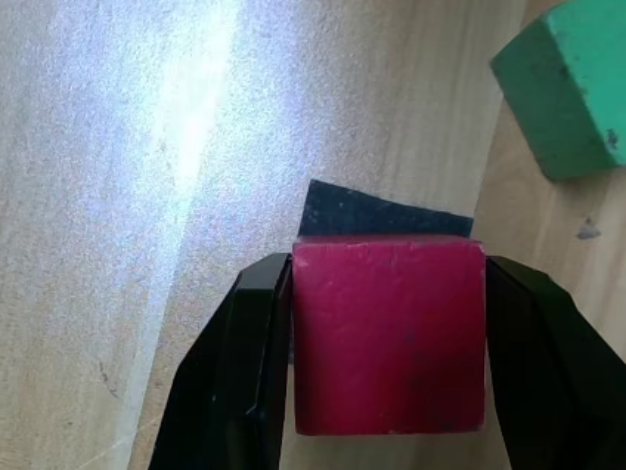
depth reading for the surface at <117, 269> (centimeters): 17
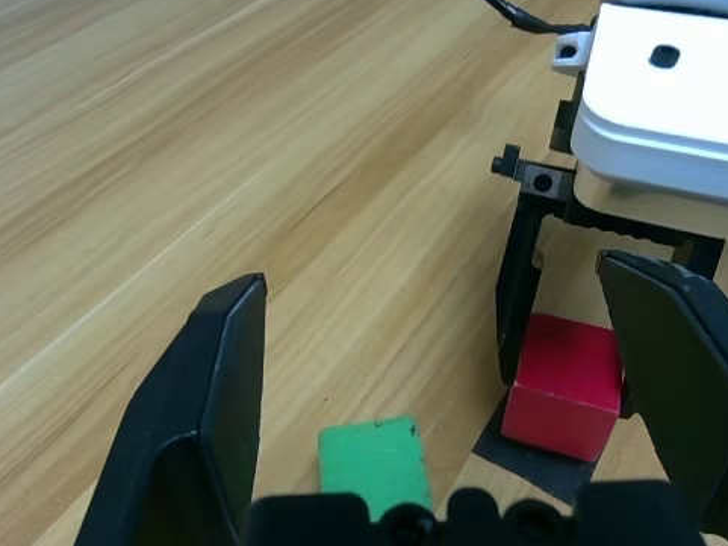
depth reading for the matte green cube at <376, 465> (centimeters): 23
